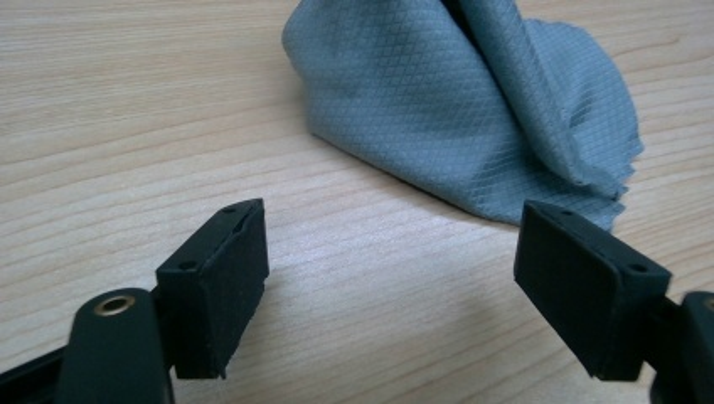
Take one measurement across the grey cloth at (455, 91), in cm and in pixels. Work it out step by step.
Physical size ≈ 14.2 cm
Endpoints: (289, 22), (631, 164)
Apparent size = √((631 − 289)² + (164 − 22)²) = 370 px
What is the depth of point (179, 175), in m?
0.125
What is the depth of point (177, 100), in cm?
14.4
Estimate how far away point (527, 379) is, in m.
0.099
